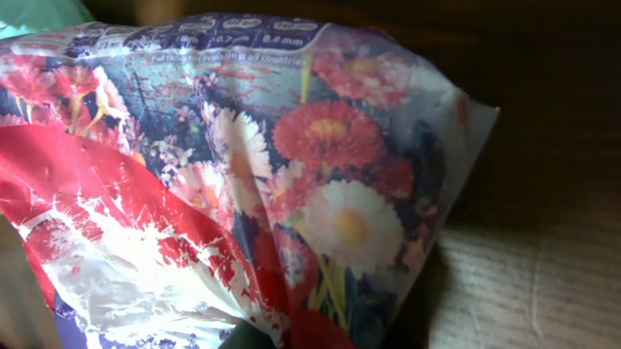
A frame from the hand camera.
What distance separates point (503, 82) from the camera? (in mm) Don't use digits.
eighty-two millimetres
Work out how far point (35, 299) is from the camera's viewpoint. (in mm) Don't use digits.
three hundred twenty millimetres
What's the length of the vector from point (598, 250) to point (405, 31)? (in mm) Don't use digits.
seventy-seven millimetres
